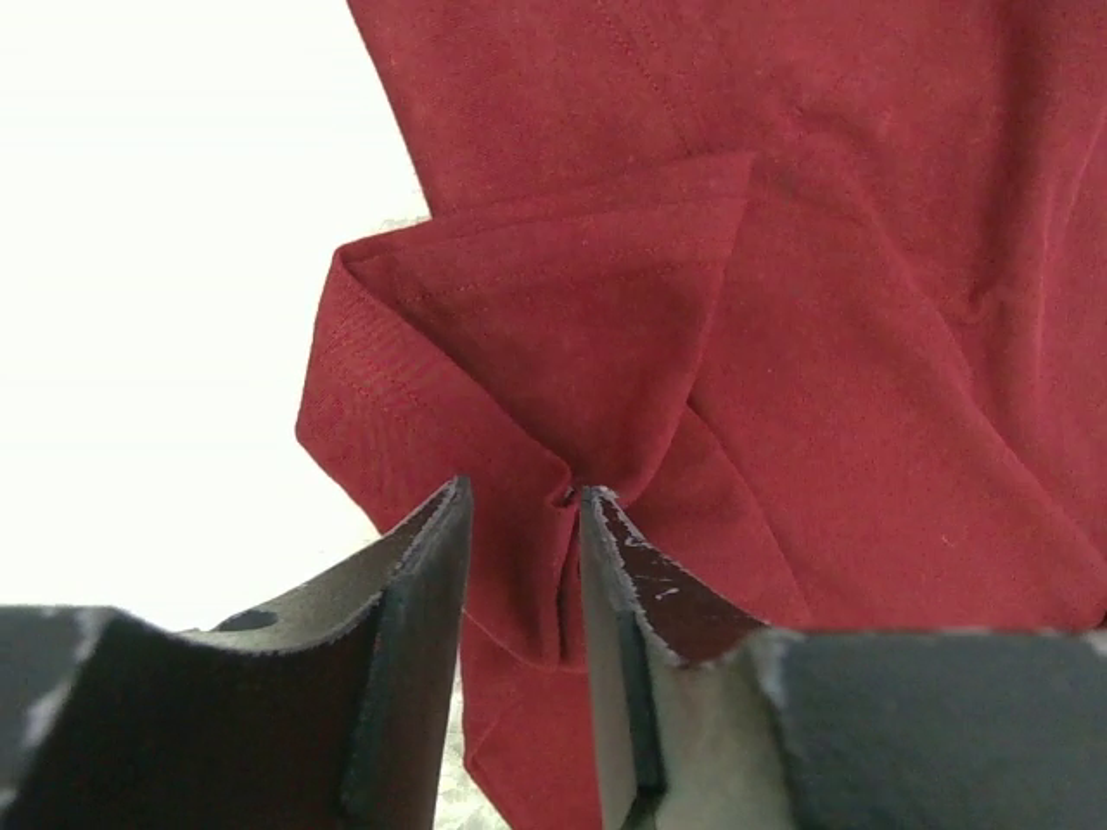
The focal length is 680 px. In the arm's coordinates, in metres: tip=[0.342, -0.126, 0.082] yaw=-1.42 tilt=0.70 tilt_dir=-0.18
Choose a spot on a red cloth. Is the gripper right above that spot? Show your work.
Red cloth: at (755, 268)
Spot straight below the gripper: (505, 471)
Offset right in the picture ≈ 0.093 m
Offset up in the picture ≈ 0.050 m
Picture right, in the arm's axes = (cos(yaw), sin(yaw)) = (cos(-1.42), sin(-1.42)) = (0.150, -0.989)
Picture up, in the arm's axes = (-sin(yaw), cos(yaw)) = (0.989, 0.150)
Move = offset right × picture right + offset up × picture up = 0.093 × (0.150, -0.989) + 0.050 × (0.989, 0.150) = (0.063, -0.084) m
Goal = tip + move = (0.342, -0.126) + (0.063, -0.084) = (0.405, -0.210) m
Distance to move = √(0.063² + (-0.084)²) = 0.105 m
Lined up (within 0.02 m)? 0.105 ≥ 0.02, so no
